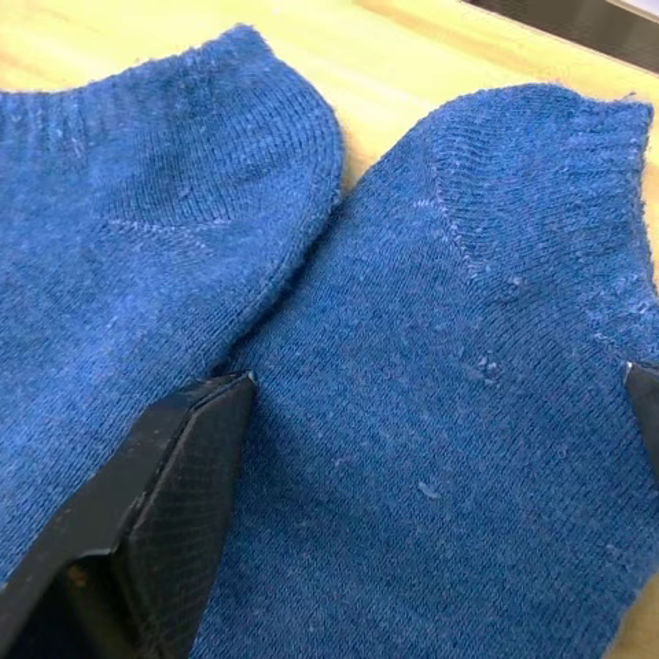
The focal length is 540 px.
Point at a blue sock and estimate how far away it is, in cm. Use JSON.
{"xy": [448, 497], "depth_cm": 9.6}
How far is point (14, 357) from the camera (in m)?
0.100
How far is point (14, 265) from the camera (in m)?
0.105
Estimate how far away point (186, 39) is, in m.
0.131
